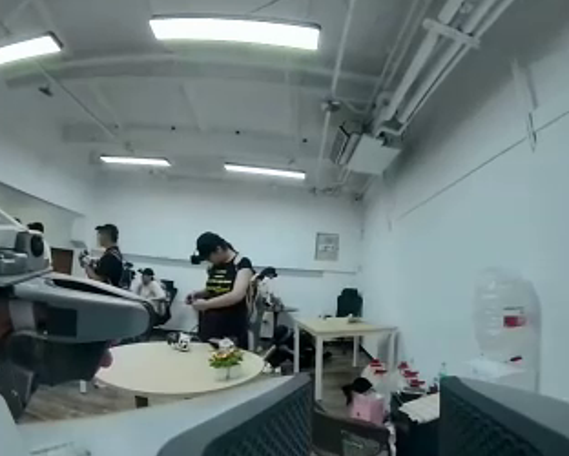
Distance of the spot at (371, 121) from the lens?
About 282.9 cm.
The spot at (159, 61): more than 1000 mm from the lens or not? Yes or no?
Yes.
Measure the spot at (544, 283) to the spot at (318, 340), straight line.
About 210.5 cm.
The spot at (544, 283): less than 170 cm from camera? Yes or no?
Yes.
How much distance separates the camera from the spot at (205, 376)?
About 129.8 cm.
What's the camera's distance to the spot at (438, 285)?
About 204.0 cm.
